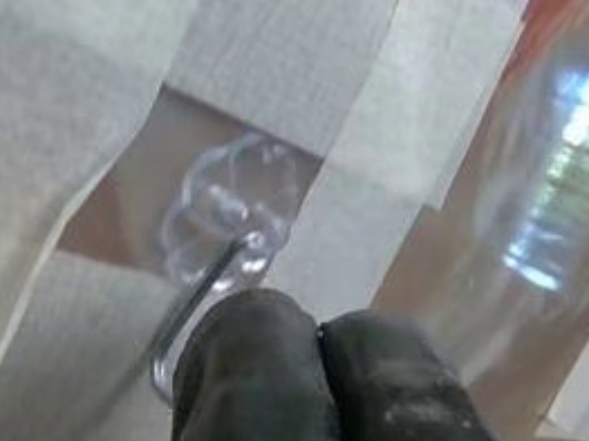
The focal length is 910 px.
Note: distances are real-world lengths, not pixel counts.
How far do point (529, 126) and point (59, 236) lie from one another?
0.10 meters

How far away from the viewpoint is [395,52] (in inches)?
5.14

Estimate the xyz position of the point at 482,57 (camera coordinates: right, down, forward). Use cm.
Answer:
(3.0, -2.6, 14.8)

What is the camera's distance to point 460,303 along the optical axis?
0.19 metres

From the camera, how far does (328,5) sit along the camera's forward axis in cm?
11.8

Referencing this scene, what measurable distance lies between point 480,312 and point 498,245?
1.7cm

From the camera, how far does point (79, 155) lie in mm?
101

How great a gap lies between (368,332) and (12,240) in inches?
1.61

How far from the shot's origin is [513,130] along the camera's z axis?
0.17m

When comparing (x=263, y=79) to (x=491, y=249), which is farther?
(x=491, y=249)

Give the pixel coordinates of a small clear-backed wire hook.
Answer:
[207,283]

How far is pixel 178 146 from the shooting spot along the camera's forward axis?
0.11m

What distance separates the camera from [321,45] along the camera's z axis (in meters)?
0.12

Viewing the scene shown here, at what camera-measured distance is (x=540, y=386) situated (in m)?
0.24

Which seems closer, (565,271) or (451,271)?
(451,271)

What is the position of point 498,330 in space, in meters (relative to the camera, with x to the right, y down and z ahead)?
(0.046, 0.025, 0.206)

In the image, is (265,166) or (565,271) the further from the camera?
(565,271)
